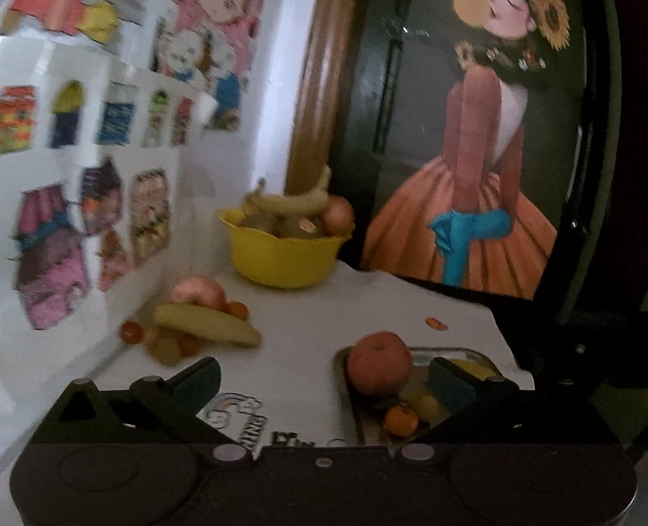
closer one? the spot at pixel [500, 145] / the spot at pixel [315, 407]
It's the spot at pixel [315, 407].
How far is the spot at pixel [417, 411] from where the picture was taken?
About 26.8 centimetres.
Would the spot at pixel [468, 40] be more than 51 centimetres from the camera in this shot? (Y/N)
Y
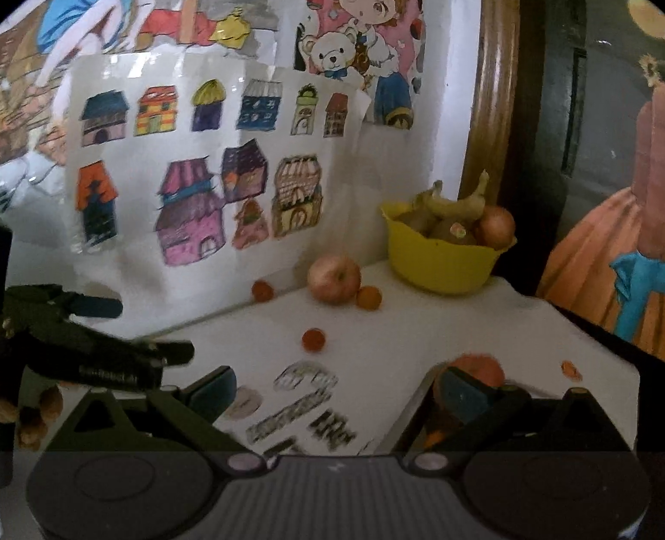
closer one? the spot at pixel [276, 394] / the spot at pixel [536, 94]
It's the spot at pixel [276, 394].
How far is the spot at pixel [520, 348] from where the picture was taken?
About 36.4 centimetres.
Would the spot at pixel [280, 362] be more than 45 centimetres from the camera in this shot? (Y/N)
N
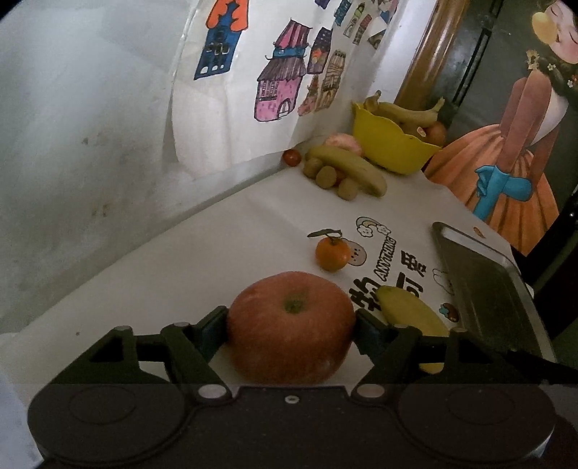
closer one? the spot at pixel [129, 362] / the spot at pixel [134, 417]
It's the spot at pixel [134, 417].
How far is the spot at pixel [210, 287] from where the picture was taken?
About 18.2 centimetres.
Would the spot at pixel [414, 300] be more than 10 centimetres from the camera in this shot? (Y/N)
Y
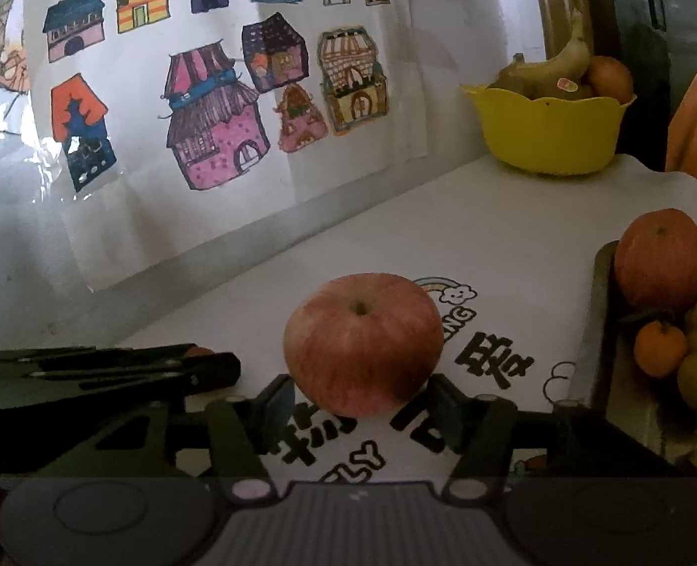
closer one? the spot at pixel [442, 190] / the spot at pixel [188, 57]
It's the spot at pixel [188, 57].
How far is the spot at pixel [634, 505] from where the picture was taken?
About 3.8 centimetres.
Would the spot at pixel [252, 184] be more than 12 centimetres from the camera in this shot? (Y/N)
Y
